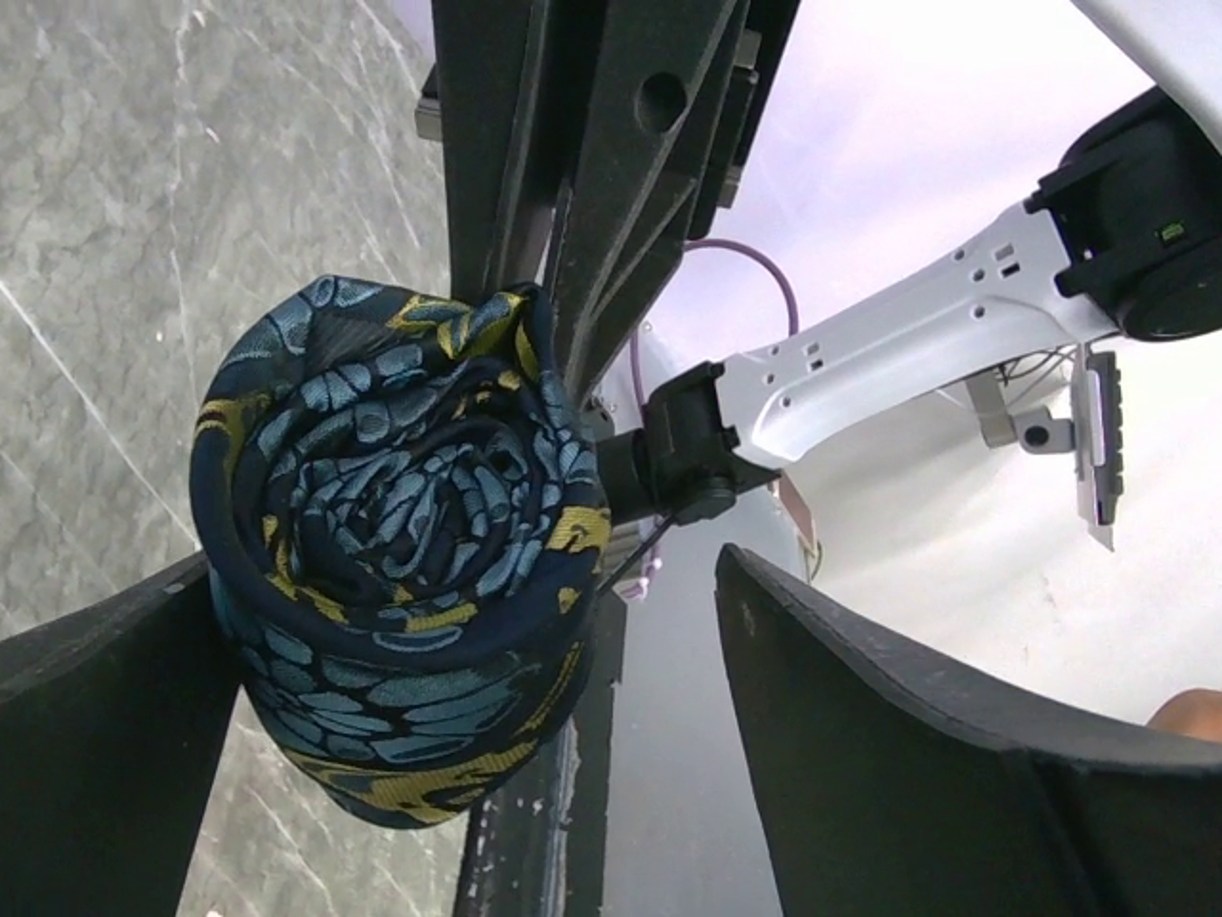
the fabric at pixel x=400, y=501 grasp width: 58 mm
